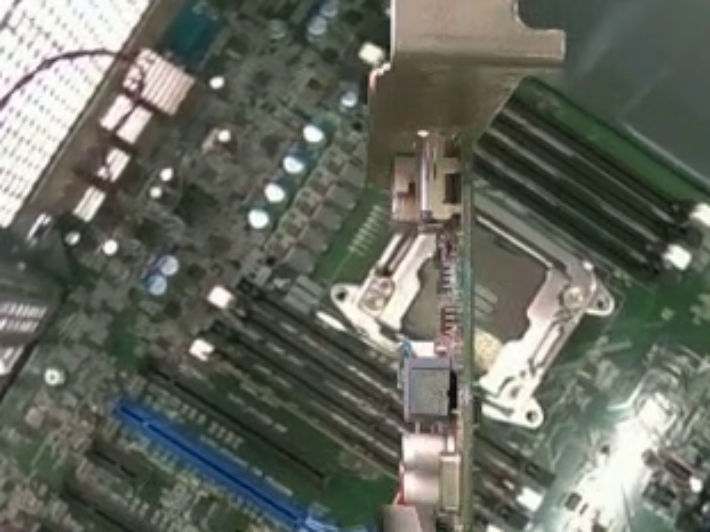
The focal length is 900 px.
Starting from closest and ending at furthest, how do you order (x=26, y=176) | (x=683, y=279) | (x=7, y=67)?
(x=7, y=67) → (x=26, y=176) → (x=683, y=279)

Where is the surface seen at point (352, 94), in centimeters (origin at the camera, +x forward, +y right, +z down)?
(37.8, -0.1, -6.9)

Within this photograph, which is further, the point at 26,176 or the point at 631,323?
the point at 631,323

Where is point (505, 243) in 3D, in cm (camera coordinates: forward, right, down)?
(37.5, 6.2, -0.9)

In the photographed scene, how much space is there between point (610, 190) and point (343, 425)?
0.148m

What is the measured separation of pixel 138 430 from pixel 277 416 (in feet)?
0.186

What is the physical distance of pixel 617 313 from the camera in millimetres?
374

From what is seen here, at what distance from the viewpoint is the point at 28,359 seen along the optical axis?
0.374 meters

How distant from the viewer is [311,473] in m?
0.358

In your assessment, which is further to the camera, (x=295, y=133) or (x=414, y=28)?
(x=295, y=133)

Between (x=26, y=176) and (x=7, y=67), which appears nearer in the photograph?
(x=7, y=67)

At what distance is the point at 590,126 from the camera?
383mm

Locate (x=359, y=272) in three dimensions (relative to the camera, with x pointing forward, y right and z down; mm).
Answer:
(376, 2, 4)

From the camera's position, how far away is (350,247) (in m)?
0.377

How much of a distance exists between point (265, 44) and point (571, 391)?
0.192 m

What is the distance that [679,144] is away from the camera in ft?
1.179

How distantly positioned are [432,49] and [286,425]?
264mm

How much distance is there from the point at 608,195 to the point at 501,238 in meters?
0.048

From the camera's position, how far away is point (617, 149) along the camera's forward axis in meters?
0.382

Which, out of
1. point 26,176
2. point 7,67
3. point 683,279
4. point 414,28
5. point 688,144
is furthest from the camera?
point 683,279

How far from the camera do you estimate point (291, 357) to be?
371 mm

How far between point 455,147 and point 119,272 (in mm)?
254

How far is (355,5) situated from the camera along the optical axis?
0.387 metres
